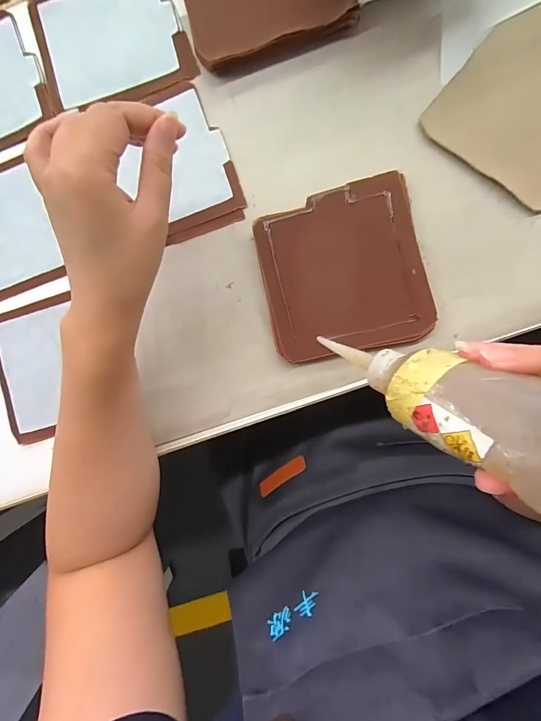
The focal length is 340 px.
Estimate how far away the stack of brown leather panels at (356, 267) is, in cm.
28.9
